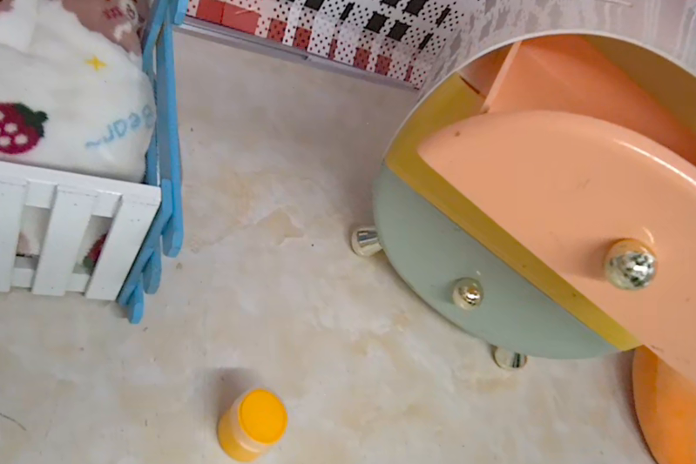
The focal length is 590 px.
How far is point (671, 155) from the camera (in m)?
0.259
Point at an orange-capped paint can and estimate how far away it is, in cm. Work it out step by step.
Location: (258, 418)
Edge pixels: (226, 452), (279, 399)
Size in pixels = sqrt((279 - 226)**2 + (452 - 399)**2) = 75 px
Real size ~ 4.3 cm
Distance = focal length * real size / size in pixels = 590 * 4.3 / 75 = 33.8 cm
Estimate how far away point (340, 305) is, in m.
0.462
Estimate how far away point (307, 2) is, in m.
0.631
